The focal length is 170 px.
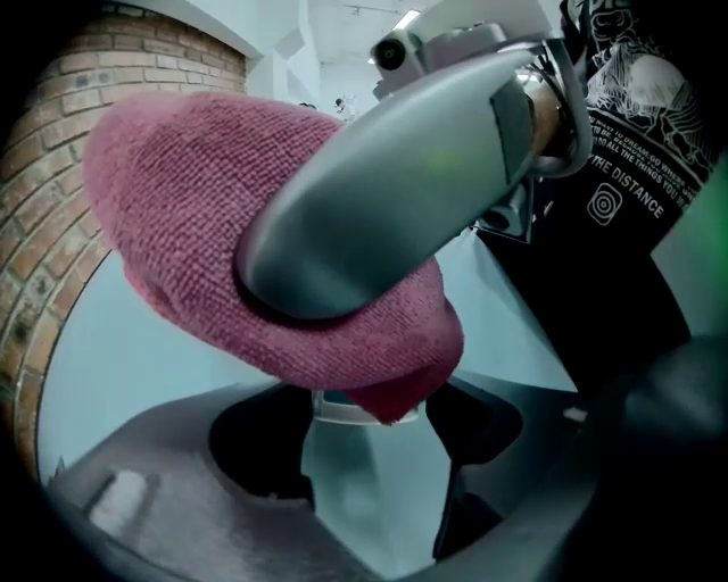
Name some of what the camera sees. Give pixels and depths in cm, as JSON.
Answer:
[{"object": "remote", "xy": [366, 417], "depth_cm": 7.3}]

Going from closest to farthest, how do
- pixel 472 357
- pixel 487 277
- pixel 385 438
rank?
pixel 385 438, pixel 472 357, pixel 487 277

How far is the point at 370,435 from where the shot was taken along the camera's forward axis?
81mm

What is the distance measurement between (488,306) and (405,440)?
0.14m

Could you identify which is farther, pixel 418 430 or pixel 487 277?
pixel 487 277

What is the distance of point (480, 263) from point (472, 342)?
0.11 meters

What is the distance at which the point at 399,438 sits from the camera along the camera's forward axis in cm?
8.0

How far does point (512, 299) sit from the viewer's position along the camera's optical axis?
157 mm

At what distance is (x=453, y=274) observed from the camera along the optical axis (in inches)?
6.73

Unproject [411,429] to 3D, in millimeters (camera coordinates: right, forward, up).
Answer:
(26, 84, -86)

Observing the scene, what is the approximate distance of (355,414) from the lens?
0.230 feet

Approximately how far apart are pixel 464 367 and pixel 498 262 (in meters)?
0.17

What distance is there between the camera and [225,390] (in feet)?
0.27

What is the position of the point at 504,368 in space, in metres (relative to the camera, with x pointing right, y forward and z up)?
(0.110, 0.108, -0.067)

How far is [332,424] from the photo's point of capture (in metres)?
0.08

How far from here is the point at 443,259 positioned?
18.6cm
